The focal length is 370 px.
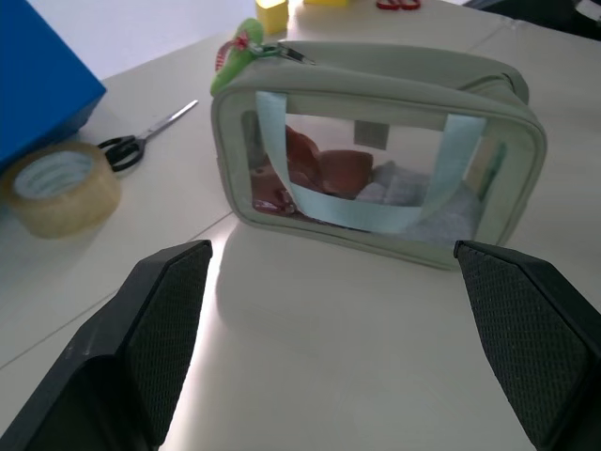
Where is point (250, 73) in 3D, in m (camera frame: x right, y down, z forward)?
(-0.037, -0.113, 0.272)

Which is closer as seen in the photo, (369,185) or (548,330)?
(548,330)

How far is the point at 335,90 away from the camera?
0.251 metres

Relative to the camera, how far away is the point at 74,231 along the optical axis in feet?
1.248

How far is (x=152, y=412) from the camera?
6.6 cm

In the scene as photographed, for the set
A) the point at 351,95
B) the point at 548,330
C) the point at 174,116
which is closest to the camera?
the point at 548,330

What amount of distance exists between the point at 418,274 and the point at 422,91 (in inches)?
6.27

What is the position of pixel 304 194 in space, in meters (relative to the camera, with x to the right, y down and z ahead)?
(0.003, -0.026, 0.309)

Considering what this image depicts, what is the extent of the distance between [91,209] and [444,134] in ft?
1.119

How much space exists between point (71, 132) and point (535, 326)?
0.524m

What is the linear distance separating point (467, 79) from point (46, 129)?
0.390 metres

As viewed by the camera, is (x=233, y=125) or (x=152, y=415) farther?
(x=233, y=125)

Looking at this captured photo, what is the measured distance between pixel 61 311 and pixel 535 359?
1.179 feet

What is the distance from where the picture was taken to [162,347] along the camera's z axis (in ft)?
0.228

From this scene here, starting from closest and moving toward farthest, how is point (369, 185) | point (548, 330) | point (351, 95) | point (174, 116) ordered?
point (548, 330)
point (351, 95)
point (369, 185)
point (174, 116)

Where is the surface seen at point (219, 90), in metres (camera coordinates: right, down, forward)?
(-0.062, -0.104, 0.281)

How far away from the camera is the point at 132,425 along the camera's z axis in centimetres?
6.5

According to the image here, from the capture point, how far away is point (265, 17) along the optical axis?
0.671 meters

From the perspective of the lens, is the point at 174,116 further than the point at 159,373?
Yes

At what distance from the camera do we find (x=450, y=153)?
0.252 m

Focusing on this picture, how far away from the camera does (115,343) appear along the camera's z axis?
0.058 metres

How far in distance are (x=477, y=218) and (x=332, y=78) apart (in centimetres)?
16.1

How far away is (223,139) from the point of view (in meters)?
0.311
